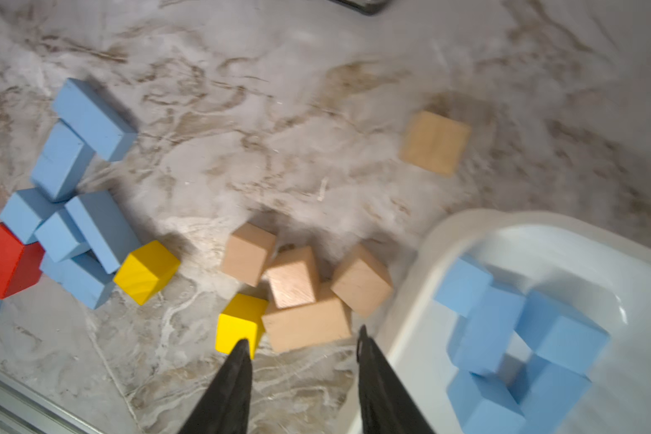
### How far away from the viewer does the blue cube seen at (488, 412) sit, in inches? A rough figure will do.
approximately 7 in

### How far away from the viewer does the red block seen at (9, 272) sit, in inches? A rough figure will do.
approximately 9 in

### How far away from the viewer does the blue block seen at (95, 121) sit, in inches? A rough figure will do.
approximately 9 in

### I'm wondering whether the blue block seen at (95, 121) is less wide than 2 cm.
no

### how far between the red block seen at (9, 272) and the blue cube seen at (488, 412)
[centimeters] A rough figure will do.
approximately 38 cm

